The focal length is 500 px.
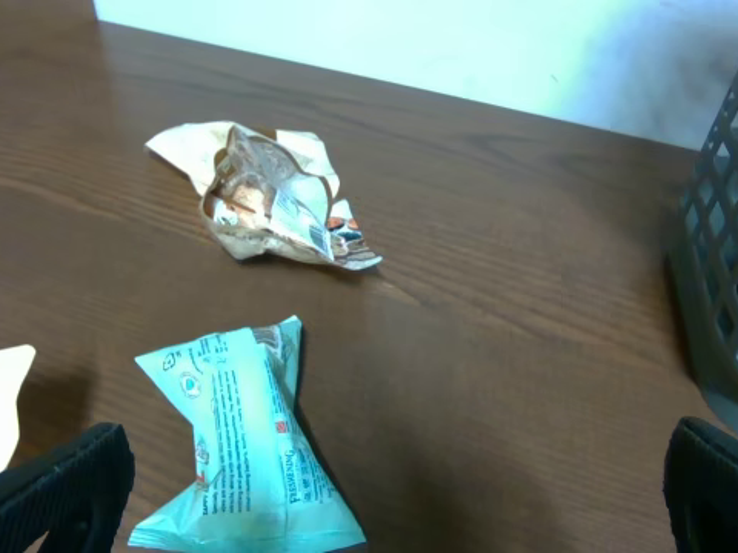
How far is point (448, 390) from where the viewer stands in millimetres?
280

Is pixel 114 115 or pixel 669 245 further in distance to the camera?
pixel 114 115

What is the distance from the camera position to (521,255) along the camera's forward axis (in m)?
0.378

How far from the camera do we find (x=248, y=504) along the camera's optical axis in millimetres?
189

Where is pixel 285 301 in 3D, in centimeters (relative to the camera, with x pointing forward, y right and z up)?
(31.7, -5.3, -1.6)

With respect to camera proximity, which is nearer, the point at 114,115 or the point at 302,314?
the point at 302,314

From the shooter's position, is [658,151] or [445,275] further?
[658,151]

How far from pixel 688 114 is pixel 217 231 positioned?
1.694ft

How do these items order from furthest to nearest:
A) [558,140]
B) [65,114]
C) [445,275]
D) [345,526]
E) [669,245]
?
[558,140]
[65,114]
[669,245]
[445,275]
[345,526]

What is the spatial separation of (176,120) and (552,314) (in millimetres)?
382

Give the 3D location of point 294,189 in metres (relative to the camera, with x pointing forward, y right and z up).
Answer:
(0.357, -0.053, 0.062)

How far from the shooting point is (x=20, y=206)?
0.359 meters

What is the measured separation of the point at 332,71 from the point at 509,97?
21.3 centimetres

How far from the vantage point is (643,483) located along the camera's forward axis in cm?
25.2

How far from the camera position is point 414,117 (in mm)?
536

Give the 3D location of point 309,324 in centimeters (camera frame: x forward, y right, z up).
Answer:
(30.6, -3.6, -3.0)

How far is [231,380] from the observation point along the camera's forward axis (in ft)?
0.729

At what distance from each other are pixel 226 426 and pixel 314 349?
0.299 feet

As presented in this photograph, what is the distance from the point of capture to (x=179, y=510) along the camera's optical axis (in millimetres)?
190

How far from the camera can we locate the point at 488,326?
1.053 feet

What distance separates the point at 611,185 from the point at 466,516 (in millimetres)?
364

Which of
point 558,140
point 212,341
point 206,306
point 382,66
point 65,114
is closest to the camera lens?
point 212,341

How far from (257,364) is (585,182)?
377 mm
